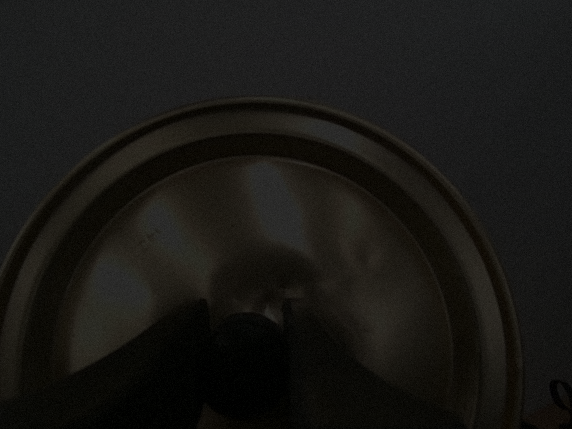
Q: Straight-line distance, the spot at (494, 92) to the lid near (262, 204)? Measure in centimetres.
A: 52.0 centimetres
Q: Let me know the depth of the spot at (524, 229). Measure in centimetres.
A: 60.0 centimetres
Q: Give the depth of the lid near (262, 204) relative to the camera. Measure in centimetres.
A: 14.6 centimetres
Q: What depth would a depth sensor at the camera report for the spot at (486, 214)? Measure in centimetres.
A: 57.3 centimetres
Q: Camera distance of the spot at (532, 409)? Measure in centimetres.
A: 66.6 centimetres
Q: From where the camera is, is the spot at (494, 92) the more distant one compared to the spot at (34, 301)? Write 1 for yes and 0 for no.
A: 1
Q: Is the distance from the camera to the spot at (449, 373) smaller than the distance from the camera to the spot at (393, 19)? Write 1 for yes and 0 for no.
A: 1
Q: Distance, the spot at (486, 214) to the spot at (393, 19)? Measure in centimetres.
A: 29.0 centimetres
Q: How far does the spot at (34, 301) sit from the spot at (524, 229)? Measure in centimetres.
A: 63.5 centimetres
